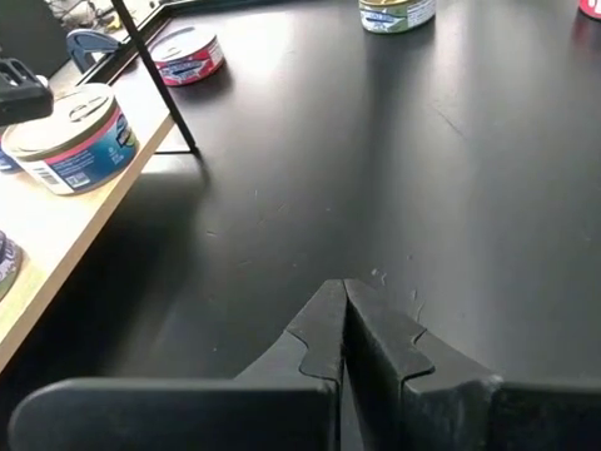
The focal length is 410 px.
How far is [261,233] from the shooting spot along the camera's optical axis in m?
0.293

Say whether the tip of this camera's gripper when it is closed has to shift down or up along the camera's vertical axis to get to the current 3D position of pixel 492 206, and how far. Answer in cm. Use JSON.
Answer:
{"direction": "up", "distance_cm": 3.3}

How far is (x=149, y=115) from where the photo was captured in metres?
0.363

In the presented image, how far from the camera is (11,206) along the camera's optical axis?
1.043ft

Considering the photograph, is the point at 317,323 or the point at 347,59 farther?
the point at 347,59

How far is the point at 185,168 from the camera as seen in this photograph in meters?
0.371

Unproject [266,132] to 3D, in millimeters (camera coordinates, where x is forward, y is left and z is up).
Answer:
(378, 32, 86)

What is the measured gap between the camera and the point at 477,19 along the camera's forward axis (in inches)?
16.56

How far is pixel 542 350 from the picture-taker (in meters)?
0.194

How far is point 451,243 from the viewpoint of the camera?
0.813 ft

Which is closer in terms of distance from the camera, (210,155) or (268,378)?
(268,378)

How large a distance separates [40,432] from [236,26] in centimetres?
61.4

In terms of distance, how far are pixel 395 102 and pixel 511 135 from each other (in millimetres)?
105

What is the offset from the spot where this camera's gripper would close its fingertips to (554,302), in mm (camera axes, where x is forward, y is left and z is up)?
(99, -121, -20)

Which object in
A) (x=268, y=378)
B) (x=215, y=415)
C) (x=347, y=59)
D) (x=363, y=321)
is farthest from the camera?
(x=347, y=59)

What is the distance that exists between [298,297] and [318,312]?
0.554 feet

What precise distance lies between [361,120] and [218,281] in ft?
0.609

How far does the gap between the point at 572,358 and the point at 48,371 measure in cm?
30.2

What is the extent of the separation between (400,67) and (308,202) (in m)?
0.191

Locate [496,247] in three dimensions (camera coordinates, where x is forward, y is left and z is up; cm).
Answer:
(23.9, -11.7, -1.3)

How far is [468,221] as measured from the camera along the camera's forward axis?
0.840 ft

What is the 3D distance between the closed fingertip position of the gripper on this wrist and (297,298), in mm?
143

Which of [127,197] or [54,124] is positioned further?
[127,197]

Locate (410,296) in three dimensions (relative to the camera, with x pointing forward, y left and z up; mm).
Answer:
(231, -63, -41)

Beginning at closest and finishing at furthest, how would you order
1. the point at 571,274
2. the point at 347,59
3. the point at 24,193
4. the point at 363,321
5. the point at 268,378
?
the point at 268,378 < the point at 363,321 < the point at 571,274 < the point at 24,193 < the point at 347,59

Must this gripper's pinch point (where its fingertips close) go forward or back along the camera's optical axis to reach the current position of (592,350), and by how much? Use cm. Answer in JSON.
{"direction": "forward", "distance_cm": 8.0}

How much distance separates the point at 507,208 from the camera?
0.836ft
